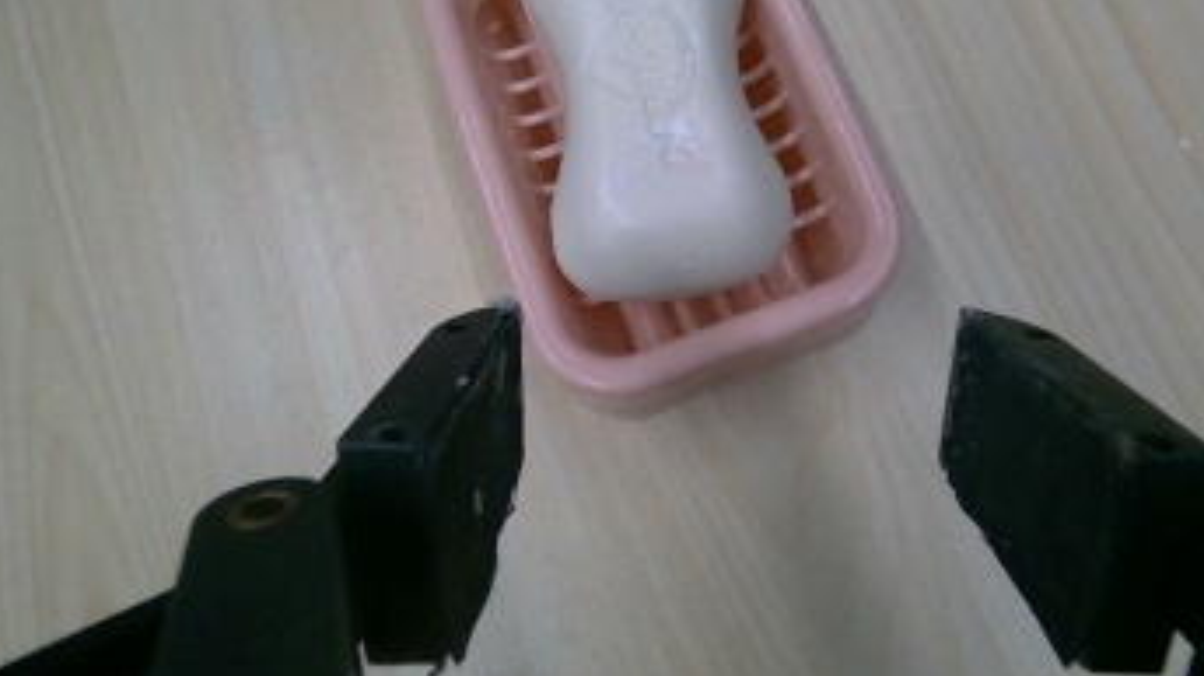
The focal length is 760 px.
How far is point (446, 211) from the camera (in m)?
0.204
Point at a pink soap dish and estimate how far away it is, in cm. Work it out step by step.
Position in the image: (638, 352)
Endpoints: (483, 197), (839, 69)
Apparent size = sqrt((839 - 483)^2 + (197 - 69)^2) = 378 px
Physical size ≈ 8.4 cm
Distance = focal length * physical size / apparent size = 760 * 8.4 / 378 = 16.9 cm
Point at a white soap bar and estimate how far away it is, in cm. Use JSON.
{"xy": [673, 194], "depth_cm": 14.9}
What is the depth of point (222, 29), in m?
0.221
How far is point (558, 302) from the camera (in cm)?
16.3
